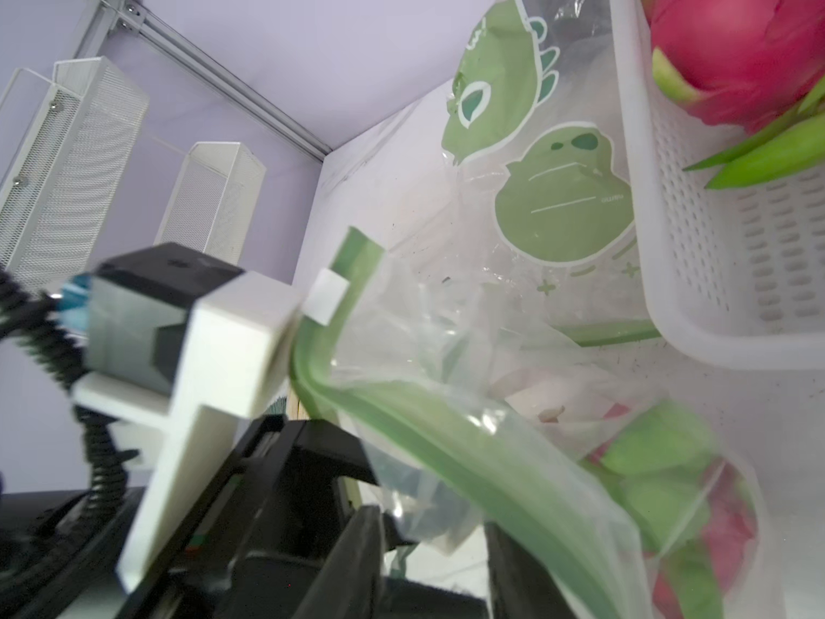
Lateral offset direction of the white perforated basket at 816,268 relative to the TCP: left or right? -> Right
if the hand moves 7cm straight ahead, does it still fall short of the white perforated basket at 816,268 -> Yes
